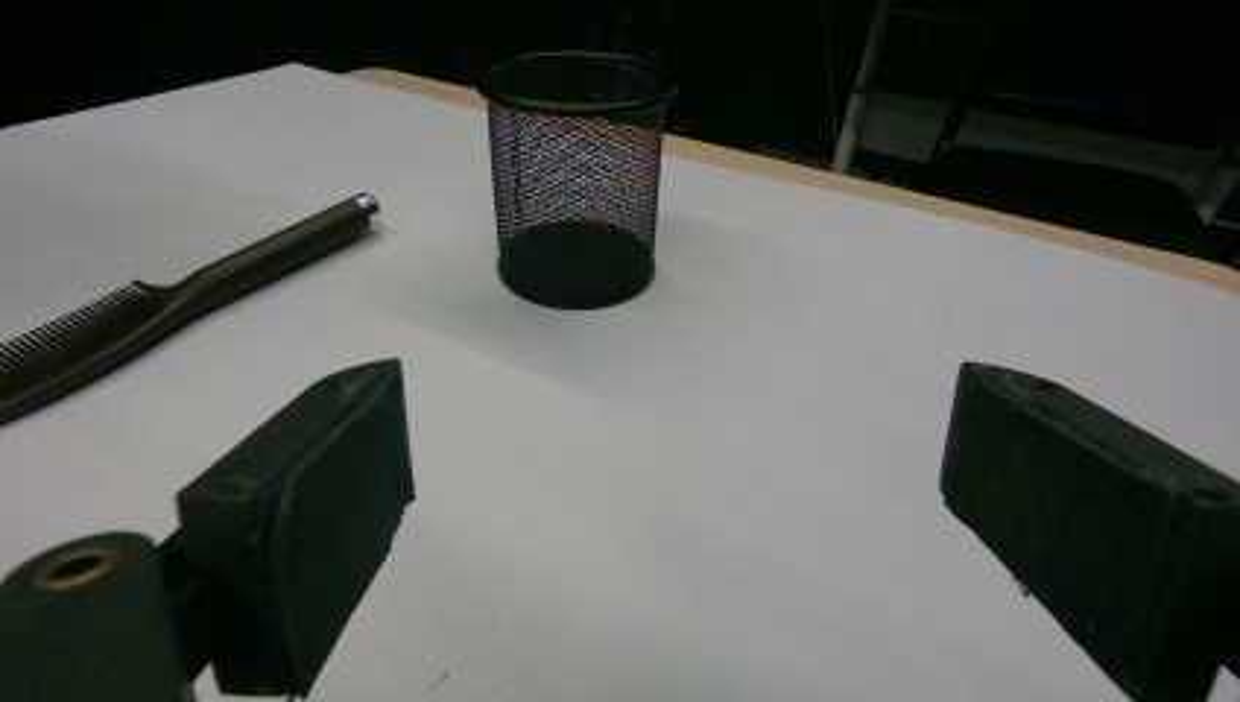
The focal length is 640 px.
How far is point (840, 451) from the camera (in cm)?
24.3
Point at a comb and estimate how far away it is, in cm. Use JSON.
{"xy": [92, 340], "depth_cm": 26.0}
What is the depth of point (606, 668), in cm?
17.5
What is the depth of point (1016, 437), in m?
0.079
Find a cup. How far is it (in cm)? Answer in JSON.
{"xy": [580, 206], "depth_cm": 27.7}
